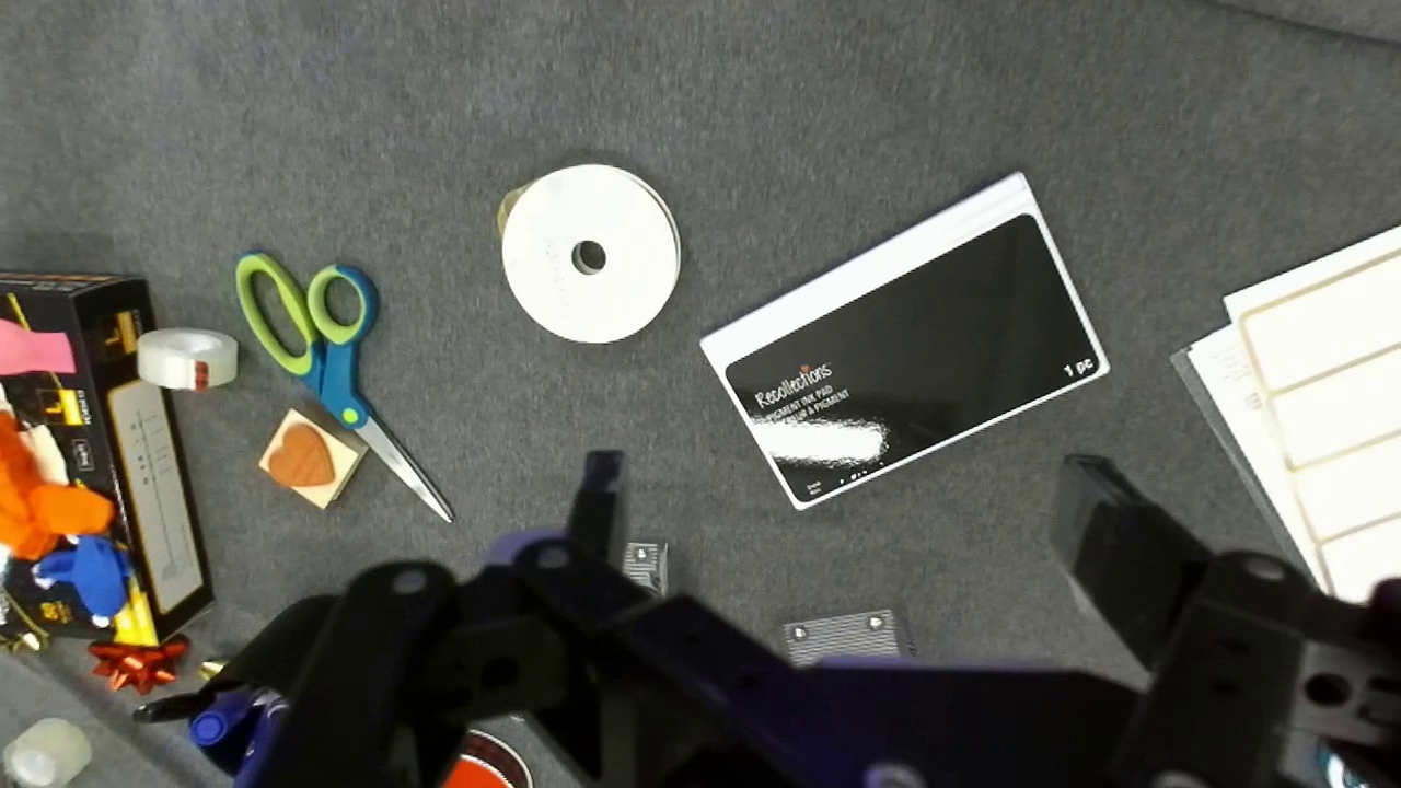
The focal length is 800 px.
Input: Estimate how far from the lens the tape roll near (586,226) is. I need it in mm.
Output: 447 mm
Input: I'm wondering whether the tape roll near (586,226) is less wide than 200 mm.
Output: yes
